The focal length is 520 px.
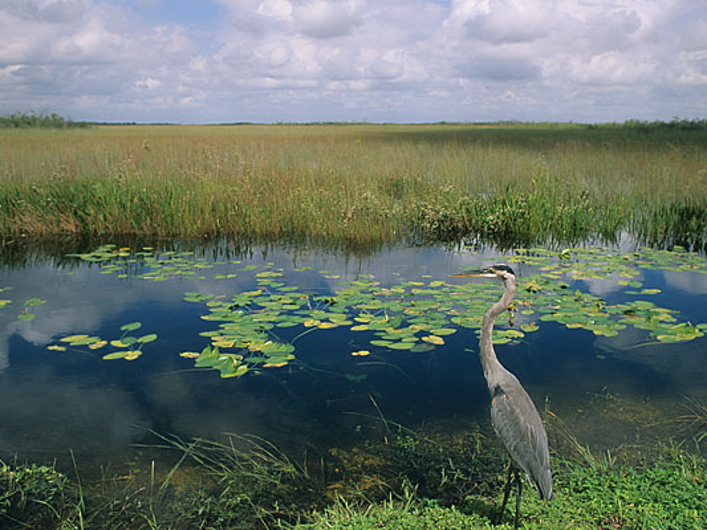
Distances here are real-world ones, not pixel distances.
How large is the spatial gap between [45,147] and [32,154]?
2771 mm

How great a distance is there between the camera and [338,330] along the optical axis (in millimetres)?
5226

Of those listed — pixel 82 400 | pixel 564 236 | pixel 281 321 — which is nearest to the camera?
pixel 82 400

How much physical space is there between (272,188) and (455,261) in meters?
4.36

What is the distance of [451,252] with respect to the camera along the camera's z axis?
8319 millimetres

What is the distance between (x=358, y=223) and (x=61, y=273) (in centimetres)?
459

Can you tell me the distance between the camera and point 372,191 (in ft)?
34.1

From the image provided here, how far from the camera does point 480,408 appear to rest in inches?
150

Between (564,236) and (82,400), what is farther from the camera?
(564,236)

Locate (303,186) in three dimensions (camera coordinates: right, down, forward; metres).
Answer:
(-0.99, -1.55, 10.29)

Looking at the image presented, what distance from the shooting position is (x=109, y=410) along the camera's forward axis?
390cm

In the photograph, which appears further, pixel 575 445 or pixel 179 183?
pixel 179 183

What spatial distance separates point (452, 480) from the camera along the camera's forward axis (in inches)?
119

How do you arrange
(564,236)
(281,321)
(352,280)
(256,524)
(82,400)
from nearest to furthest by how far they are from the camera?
(256,524) < (82,400) < (281,321) < (352,280) < (564,236)

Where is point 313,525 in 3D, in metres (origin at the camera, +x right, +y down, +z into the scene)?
(-0.20, 1.32, 2.64)

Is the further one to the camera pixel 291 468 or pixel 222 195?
pixel 222 195

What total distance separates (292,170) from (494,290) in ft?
22.5

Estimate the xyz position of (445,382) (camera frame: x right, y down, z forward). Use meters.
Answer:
(0.74, 0.95, 4.21)

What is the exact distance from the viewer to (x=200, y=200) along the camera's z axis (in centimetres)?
962

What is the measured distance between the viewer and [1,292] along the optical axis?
661 centimetres

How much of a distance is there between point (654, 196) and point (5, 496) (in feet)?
35.9

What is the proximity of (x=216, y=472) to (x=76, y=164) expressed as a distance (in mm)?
10891

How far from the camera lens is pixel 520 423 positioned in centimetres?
264
